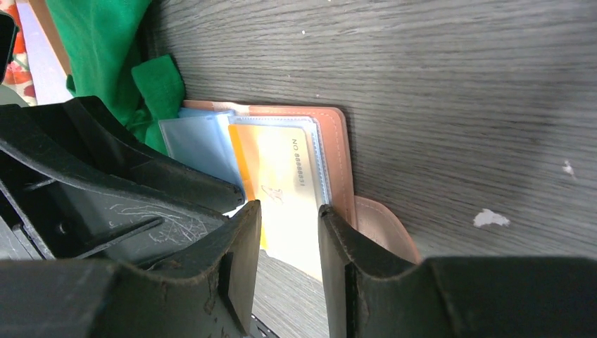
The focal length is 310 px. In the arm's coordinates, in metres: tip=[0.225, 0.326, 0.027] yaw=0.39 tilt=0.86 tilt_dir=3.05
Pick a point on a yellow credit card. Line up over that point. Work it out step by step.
Yellow credit card: at (270, 147)
Going straight down, the gripper lands at: (303, 201)
Gap right in the picture ≈ -0.022 m
Gap up in the picture ≈ 0.023 m
Picture right, in the arm's axes = (cos(yaw), sin(yaw)) = (cos(0.39), sin(0.39)) = (0.925, 0.380)
Picture up, in the arm's axes = (-sin(yaw), cos(yaw)) = (-0.380, 0.925)
Move = gap right × picture right + gap up × picture up = -0.022 × (0.925, 0.380) + 0.023 × (-0.380, 0.925) = (-0.029, 0.013) m
Goal = tip + move = (0.225, 0.326) + (-0.029, 0.013) = (0.196, 0.339) m
Length of the move = √((-0.029)² + 0.013²) = 0.032 m
Lined up before moving (within 0.02 m)? 0.032 ≥ 0.02, so no
